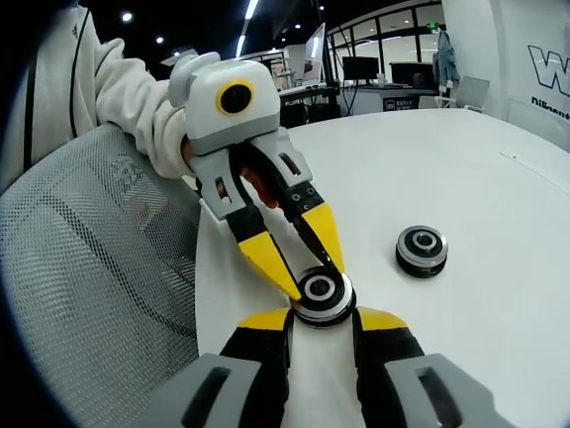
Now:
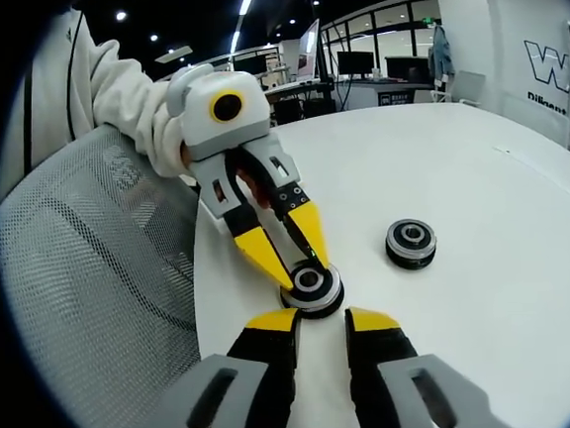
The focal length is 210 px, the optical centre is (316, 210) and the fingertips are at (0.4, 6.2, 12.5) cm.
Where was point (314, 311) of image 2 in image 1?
[325, 321]
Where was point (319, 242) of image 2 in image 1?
[335, 246]
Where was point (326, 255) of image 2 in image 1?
[341, 260]
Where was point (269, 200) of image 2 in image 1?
[279, 201]
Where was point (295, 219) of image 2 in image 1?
[309, 221]
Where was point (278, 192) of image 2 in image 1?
[290, 192]
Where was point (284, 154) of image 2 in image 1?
[295, 150]
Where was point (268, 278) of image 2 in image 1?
[273, 285]
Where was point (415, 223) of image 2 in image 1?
[426, 230]
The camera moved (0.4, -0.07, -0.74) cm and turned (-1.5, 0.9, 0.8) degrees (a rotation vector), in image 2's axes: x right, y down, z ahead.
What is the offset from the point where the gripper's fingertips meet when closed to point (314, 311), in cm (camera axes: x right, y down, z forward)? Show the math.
Match in image 1: (325, 321)
Lens distortion: too large to triangulate
Estimated depth: about 12.1 cm
Right of the camera: about -0.1 cm
Down from the camera: about 6.3 cm
Offset = (right, down, depth) - fingertips = (-0.1, 6.3, 12.1) - (0.4, 6.2, 12.5) = (-0.5, 0.1, -0.4) cm
Between the fingers? yes
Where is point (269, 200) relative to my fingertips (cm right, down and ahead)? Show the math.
Match in image 1: (279, 201)
Lens distortion: small
With the camera's turn undone = (279, 201) rotated by (1.5, -0.9, -0.8) degrees = (275, 196)
Parallax in x = 275 - 269 = 6 px, too small to triangulate
Estimated depth: about 16.9 cm
Right of the camera = (x - centre x) * depth / focal length = (269 - 316) * 16.9 / 210 = -3.8 cm
Down from the camera = (y - centre y) * depth / focal length = (200 - 210) * 16.9 / 210 = -0.8 cm
Offset = (right, down, depth) - fingertips = (-3.8, -0.8, 16.9) - (0.4, 6.2, 12.5) = (-4.2, -7.0, 4.4) cm
Between the fingers? no
